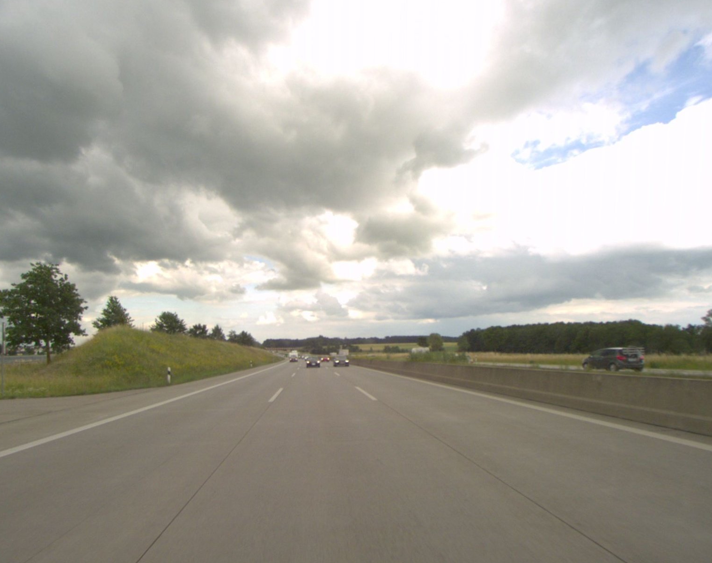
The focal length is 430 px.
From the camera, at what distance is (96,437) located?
8306mm

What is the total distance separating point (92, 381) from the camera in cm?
2295

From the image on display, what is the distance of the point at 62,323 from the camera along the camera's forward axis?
126 feet

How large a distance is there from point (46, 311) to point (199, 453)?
121 feet

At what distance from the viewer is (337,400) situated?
14955 millimetres

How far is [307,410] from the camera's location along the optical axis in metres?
12.1

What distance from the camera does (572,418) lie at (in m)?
9.94

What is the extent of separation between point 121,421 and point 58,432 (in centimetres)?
175

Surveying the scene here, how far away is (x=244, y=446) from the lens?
7.28 meters

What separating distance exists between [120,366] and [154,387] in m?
8.51

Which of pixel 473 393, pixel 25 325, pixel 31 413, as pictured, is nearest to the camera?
pixel 31 413

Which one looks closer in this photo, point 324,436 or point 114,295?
point 324,436

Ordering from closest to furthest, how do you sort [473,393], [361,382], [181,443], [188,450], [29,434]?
[188,450] → [181,443] → [29,434] → [473,393] → [361,382]

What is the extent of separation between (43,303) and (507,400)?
42302 millimetres

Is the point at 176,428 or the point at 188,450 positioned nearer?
the point at 188,450

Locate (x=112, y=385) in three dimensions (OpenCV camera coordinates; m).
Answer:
(-14.57, 6.09, 23.35)

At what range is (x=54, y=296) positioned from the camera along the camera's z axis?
37.2 meters

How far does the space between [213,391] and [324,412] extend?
10.1 metres

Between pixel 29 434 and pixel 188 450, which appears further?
pixel 29 434

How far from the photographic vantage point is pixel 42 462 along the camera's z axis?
6225mm

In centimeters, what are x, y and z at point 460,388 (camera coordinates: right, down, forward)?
(434, 456, 1795)

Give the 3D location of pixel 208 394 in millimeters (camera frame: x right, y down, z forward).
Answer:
(-6627, 4994, 17857)

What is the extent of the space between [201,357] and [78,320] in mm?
15831
